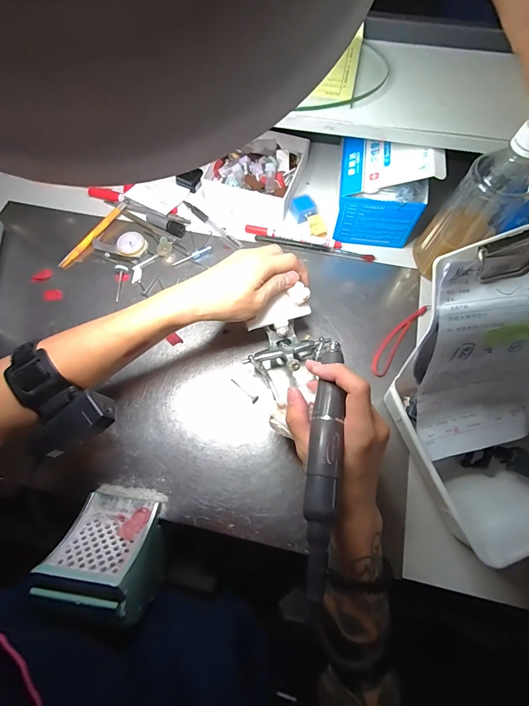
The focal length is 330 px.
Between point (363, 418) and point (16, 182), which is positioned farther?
point (16, 182)

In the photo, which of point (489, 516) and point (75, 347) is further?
point (489, 516)

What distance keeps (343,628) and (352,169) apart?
0.478 metres

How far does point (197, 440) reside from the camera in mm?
371

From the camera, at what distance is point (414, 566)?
324mm

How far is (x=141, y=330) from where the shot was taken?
0.290 metres

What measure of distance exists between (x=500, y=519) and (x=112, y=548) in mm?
371

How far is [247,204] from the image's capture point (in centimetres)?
47.6

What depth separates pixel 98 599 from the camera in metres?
0.267

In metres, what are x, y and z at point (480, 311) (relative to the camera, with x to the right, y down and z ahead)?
(0.154, -0.030, 0.233)

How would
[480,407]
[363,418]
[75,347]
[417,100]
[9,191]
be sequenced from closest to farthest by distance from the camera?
[363,418]
[75,347]
[480,407]
[417,100]
[9,191]

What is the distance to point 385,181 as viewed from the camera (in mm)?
378

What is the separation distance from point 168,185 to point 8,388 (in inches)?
14.75

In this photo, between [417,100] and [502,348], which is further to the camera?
[417,100]

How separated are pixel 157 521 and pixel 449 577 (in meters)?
0.291

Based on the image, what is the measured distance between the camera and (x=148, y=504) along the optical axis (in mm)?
342

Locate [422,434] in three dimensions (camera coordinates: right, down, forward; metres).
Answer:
(0.155, 0.080, 0.322)

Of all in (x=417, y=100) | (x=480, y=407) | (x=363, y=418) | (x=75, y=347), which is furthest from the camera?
(x=417, y=100)

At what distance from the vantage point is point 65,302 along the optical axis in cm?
45.1

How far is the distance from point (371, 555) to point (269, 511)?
0.362 ft

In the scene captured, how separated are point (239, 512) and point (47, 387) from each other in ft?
0.721

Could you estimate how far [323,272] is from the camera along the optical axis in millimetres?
446

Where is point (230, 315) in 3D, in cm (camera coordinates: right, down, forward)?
(-3.3, -3.6, 31.7)
